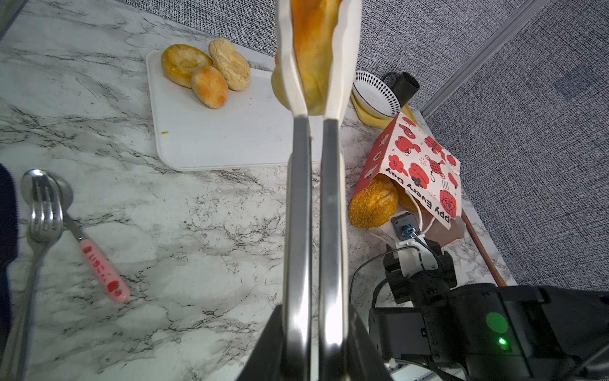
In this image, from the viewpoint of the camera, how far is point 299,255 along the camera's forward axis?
6.8 cm

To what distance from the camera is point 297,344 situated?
0.205 ft

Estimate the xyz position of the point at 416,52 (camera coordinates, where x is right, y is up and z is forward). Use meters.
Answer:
(0.363, 0.459, 0.735)

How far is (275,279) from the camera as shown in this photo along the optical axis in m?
0.324

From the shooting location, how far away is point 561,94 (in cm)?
60.1

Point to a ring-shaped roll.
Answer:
(184, 62)

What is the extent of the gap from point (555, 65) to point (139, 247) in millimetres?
1065

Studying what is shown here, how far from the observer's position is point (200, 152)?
0.364 meters

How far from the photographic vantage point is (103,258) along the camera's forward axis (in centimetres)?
24.3

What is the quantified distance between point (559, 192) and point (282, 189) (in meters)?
0.795

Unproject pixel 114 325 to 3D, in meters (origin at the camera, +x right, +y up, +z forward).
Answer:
(-0.212, -0.132, 0.228)

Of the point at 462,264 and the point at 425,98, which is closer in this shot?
the point at 462,264

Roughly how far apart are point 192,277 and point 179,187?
0.425ft

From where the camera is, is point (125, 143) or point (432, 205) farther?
point (432, 205)

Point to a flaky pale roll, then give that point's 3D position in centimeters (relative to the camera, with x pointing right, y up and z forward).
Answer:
[230, 64], at (-16.3, 24.5, 42.9)

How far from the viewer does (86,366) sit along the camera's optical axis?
20.7cm

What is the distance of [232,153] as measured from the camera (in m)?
0.392

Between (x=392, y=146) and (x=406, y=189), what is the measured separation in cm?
9.6

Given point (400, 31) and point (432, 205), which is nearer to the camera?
point (432, 205)

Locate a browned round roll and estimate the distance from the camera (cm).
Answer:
[210,86], 38.2 cm
